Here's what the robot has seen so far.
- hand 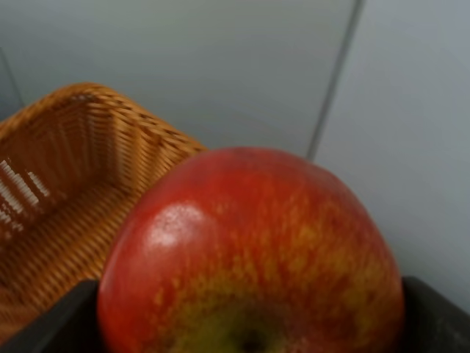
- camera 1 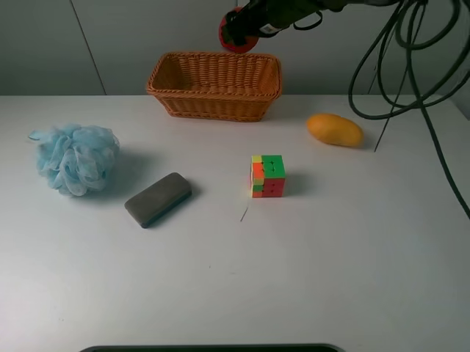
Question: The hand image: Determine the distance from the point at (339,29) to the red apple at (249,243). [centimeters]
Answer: 29.5 cm.

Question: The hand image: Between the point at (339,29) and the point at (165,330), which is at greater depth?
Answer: The point at (339,29).

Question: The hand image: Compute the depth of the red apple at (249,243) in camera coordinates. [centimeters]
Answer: 8.8 cm.

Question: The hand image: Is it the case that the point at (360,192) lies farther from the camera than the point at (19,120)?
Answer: Yes.

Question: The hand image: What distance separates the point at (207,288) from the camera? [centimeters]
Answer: 8.9 cm.

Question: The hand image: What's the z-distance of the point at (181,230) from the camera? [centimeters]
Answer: 9.1 cm.

